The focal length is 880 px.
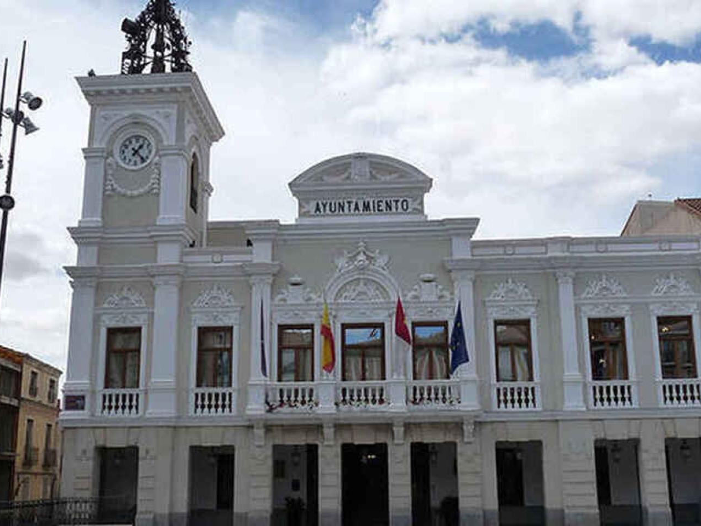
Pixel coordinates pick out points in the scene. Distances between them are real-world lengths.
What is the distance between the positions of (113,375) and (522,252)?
11.6 meters

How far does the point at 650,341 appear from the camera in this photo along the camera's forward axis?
2313 centimetres

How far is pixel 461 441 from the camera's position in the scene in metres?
22.5

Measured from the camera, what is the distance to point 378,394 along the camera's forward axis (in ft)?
75.0

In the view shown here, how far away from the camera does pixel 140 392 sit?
917 inches

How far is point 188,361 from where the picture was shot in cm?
2359

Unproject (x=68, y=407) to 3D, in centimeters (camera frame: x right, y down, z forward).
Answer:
(-741, 379, 2324)

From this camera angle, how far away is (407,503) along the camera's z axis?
22236mm

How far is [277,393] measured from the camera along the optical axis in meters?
23.0

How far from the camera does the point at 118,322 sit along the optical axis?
23.9 meters

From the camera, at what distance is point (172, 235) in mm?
24085

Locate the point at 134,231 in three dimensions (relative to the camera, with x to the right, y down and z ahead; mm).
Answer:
(-5939, -865, 24285)

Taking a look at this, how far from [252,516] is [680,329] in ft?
40.3

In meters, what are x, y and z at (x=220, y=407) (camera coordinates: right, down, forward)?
(-3.42, 3.80, 23.20)

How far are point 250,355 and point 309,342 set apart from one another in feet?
5.29

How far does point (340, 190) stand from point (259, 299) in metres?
3.73

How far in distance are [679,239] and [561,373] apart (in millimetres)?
4963

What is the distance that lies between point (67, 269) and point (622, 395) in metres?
15.3
